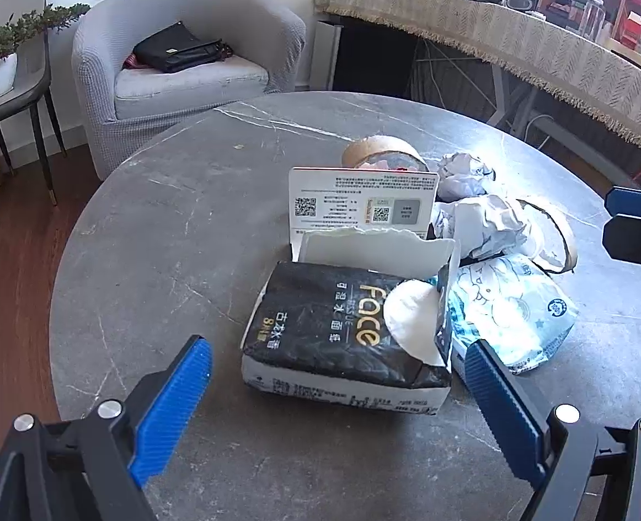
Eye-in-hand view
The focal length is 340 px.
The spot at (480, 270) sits 160 mm from the camera.
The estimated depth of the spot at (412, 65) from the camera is 1498 mm.
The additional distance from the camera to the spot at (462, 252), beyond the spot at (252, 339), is 55 mm.
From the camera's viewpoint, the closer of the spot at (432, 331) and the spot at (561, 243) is the spot at (432, 331).
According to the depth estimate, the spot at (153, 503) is 86 mm from the camera.
